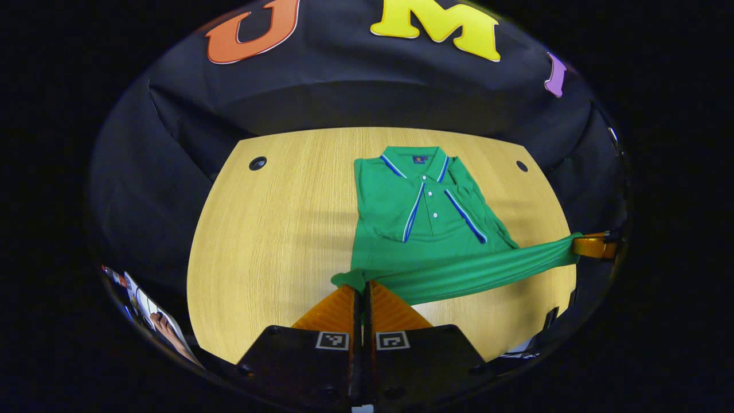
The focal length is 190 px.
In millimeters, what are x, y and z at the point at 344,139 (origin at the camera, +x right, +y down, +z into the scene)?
(-67, -251, 537)

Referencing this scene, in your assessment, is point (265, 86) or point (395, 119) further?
point (395, 119)

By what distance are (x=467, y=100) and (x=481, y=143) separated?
189mm

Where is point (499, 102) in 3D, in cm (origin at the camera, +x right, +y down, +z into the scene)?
(51.1, -46.8, 44.0)

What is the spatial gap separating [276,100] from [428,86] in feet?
1.61

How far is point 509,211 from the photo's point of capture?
0.37m

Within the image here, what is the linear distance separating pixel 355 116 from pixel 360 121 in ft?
0.11

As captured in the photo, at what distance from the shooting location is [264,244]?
0.34 meters

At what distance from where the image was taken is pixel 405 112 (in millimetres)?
549

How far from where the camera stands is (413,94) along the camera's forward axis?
469mm

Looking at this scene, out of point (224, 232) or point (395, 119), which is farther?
point (395, 119)

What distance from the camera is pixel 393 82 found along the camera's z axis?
16.87 inches

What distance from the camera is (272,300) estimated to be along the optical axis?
0.916 feet

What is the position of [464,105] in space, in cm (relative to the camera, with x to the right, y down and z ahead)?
(35.6, -43.0, 49.0)

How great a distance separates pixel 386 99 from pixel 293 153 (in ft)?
1.18

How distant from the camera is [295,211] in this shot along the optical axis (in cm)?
38.8

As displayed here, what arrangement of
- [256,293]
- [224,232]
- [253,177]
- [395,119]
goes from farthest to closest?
[395,119] → [253,177] → [224,232] → [256,293]

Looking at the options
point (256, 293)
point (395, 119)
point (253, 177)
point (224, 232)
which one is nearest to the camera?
point (256, 293)

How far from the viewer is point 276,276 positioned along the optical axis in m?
0.31

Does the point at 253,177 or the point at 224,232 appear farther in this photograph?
the point at 253,177

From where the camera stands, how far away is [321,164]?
471 mm

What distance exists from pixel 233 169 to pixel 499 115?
1.03m

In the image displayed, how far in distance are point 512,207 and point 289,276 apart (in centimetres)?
56.6
